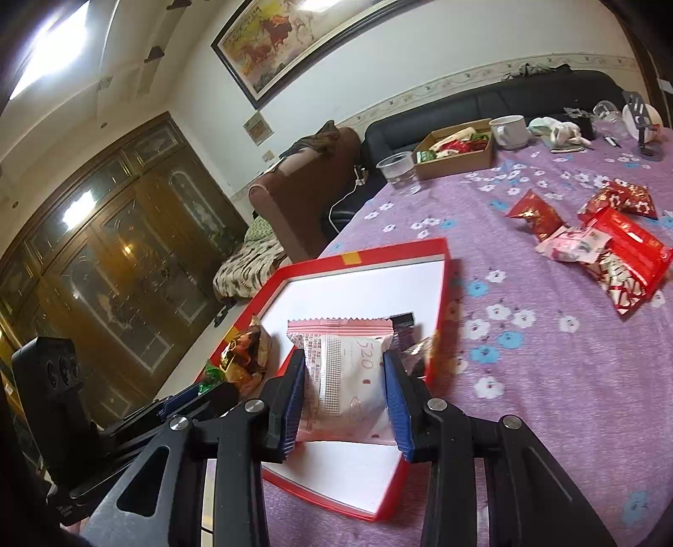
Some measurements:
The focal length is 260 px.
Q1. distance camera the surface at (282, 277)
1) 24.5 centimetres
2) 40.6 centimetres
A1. 2) 40.6 centimetres

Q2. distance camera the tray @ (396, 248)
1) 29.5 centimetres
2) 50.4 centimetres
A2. 1) 29.5 centimetres

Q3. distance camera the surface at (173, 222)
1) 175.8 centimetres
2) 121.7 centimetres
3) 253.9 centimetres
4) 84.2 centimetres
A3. 3) 253.9 centimetres

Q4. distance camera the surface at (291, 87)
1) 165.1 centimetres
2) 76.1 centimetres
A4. 1) 165.1 centimetres

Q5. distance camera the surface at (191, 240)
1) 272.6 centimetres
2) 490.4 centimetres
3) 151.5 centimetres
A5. 1) 272.6 centimetres

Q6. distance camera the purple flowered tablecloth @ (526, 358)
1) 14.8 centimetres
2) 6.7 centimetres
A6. 1) 14.8 centimetres

